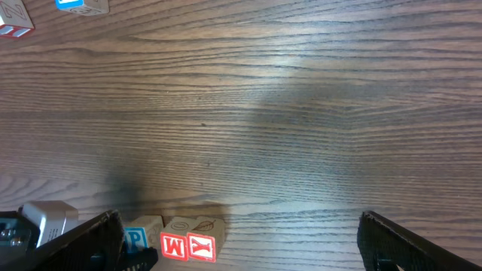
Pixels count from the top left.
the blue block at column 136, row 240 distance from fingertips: 0.211 metres
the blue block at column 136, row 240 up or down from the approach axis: down
